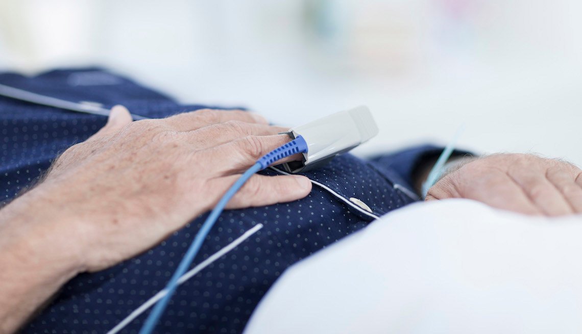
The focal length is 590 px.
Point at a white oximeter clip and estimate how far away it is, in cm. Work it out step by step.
Position in the image: (333, 136)
Edges: (283, 164), (371, 116)
Size in pixels = sqrt((371 - 283)**2 + (164 - 116)**2) = 100 px
True size ~ 6.0 cm
Distance from the camera = focal length * true size / size in pixels = 590 * 6.0 / 100 = 35.4 cm
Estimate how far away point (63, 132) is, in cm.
44.1
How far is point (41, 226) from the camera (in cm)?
29.6
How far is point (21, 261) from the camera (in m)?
0.293
